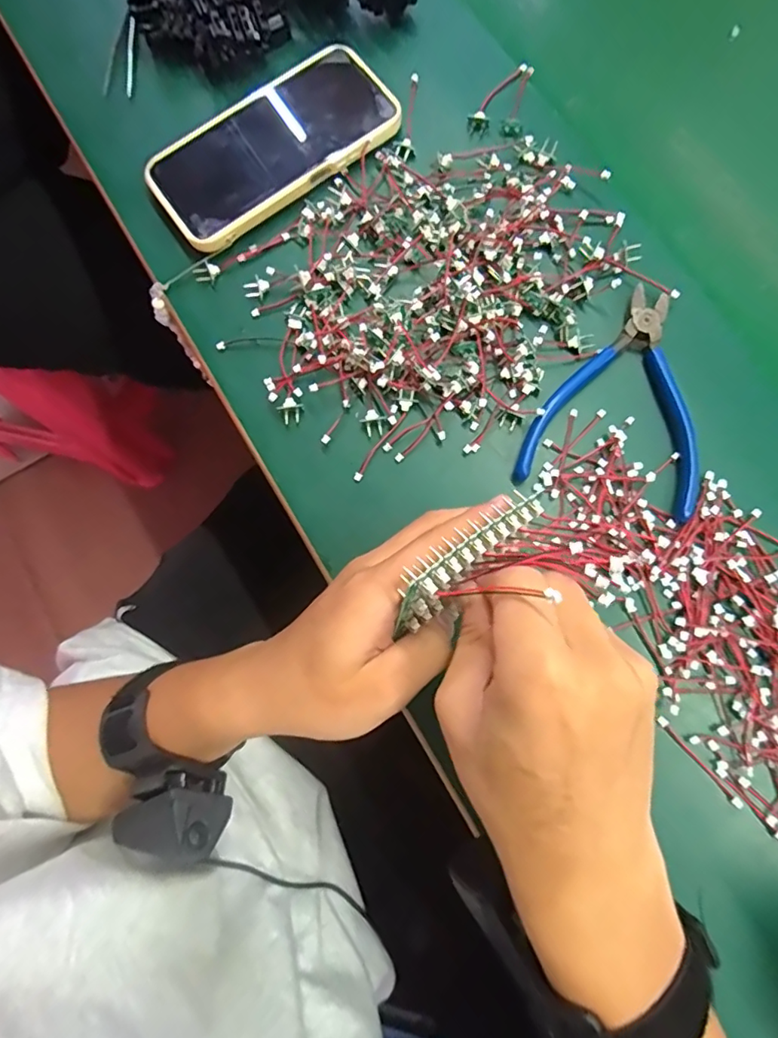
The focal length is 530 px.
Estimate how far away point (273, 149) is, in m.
0.35
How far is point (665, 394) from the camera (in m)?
0.32
